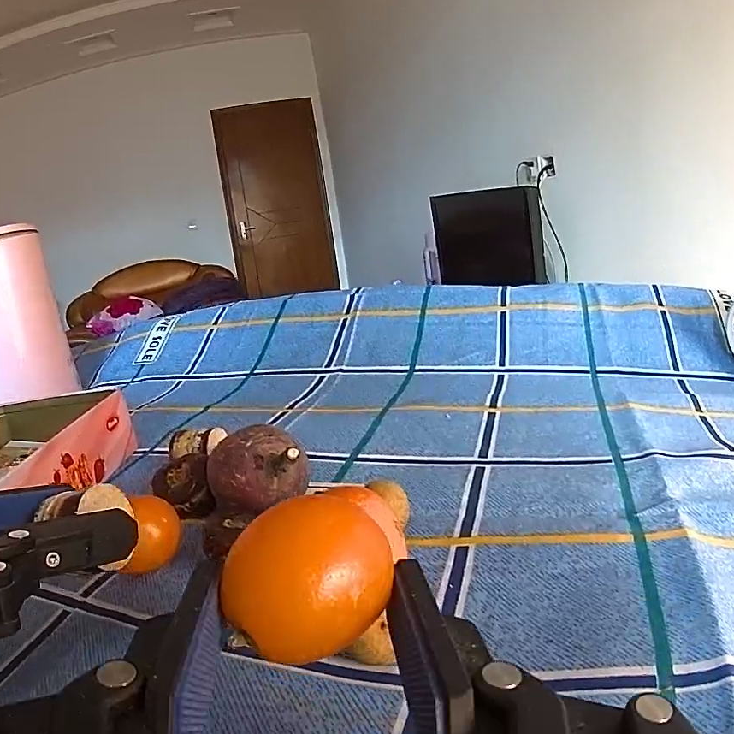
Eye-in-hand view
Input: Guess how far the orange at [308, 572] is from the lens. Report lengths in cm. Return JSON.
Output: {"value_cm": 10.0}
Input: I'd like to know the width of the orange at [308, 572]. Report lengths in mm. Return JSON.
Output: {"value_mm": 36}
